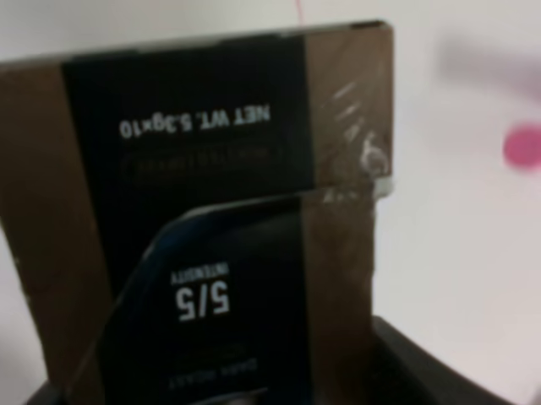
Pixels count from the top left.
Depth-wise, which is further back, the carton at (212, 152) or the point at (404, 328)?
point at (404, 328)
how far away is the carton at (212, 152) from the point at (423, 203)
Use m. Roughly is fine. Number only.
0.18
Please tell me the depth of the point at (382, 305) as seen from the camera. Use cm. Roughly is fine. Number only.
25
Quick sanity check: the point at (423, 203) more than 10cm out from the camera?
yep
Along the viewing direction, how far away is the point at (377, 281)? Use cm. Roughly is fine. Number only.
24
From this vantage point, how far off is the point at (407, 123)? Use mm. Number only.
226
